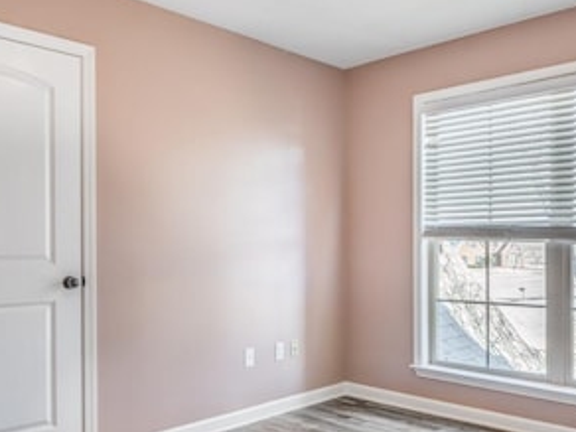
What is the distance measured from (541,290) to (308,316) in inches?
64.9

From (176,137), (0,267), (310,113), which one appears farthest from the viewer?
(310,113)

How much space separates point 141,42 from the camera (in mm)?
3479

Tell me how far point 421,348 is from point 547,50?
6.90ft

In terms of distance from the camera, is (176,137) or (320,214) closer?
(176,137)

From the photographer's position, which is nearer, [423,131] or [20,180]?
[20,180]

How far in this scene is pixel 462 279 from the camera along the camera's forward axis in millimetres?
3969

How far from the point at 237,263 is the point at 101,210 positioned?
0.98 m

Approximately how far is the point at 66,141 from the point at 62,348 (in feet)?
3.46

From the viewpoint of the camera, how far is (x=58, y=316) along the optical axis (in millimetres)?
3093

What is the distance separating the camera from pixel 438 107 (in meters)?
4.05

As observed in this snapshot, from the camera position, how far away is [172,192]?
356 centimetres

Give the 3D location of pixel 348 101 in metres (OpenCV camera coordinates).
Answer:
(0.49, -0.89, 4.68)

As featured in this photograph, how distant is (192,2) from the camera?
137 inches

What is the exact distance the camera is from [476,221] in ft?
12.6

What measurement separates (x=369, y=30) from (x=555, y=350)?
2.31 metres

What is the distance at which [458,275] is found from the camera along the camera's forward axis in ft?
13.1

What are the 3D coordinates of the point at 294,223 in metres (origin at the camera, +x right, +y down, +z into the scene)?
(0.06, 0.06, 4.26)

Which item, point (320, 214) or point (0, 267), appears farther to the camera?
point (320, 214)

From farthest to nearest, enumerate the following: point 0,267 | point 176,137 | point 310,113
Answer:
point 310,113
point 176,137
point 0,267

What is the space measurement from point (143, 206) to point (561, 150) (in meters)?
2.45

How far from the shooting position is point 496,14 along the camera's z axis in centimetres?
352

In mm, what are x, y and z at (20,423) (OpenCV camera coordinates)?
(-1289, 1015, 2948)
